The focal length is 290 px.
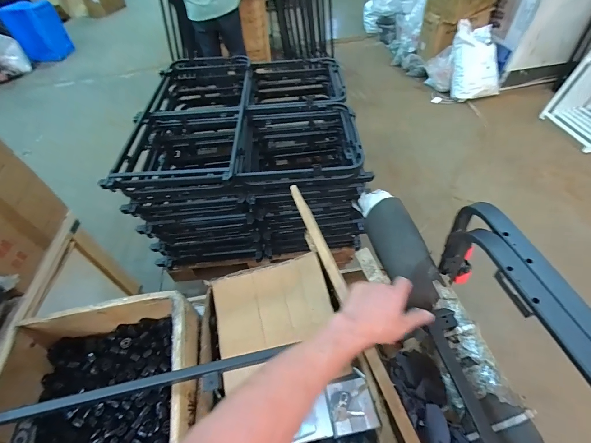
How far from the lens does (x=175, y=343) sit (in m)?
0.57

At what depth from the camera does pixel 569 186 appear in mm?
1789

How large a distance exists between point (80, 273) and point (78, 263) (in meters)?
0.06

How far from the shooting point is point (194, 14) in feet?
6.50

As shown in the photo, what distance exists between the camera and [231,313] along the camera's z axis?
652 mm

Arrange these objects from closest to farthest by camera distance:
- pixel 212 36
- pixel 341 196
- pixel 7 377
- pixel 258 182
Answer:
pixel 7 377, pixel 258 182, pixel 341 196, pixel 212 36

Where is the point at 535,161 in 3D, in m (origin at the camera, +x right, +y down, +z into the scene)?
(1.604, -0.399, 1.949)

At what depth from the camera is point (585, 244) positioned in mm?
1680

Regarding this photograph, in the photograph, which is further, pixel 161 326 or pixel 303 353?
pixel 161 326

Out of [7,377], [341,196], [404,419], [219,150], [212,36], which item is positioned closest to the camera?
[404,419]

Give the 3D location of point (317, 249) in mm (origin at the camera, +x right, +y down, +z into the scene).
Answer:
(52, 68, 700)

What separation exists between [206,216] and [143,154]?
398 millimetres

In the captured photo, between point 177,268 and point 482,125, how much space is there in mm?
2450

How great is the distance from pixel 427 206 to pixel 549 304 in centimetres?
163.7

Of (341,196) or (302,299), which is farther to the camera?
(341,196)

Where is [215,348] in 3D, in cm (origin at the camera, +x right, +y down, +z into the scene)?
(-17.4, 27.8, 63.9)

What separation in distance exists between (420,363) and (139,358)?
1.995 feet

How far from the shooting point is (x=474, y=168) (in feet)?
6.88

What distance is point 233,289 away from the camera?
0.68 m

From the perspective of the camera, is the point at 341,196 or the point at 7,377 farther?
the point at 341,196

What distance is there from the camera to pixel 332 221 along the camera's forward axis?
147.5 cm

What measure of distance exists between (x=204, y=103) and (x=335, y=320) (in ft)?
6.00

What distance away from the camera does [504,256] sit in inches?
17.07
